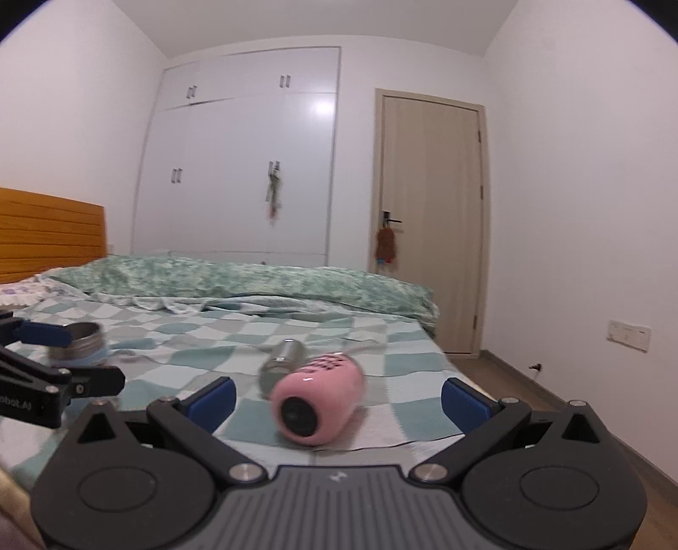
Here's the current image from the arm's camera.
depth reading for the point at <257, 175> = 7.1 ft
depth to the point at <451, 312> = 7.4 ft
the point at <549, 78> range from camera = 3.8 ft
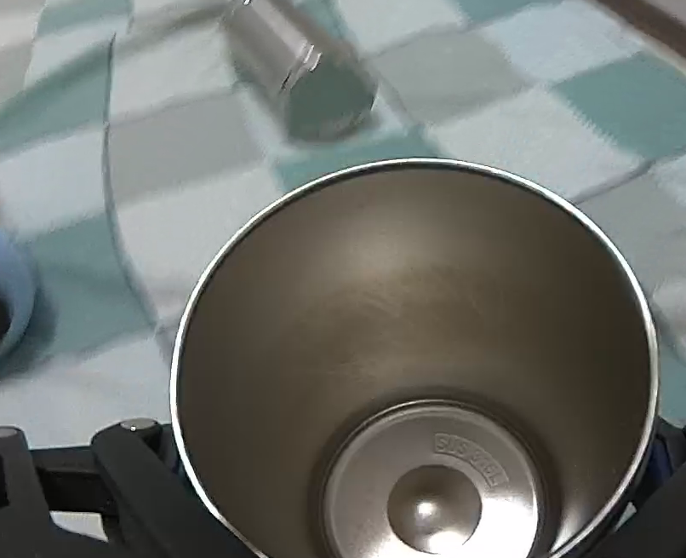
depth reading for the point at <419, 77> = 1.4 ft
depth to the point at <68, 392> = 0.9 ft
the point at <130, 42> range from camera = 1.6 ft
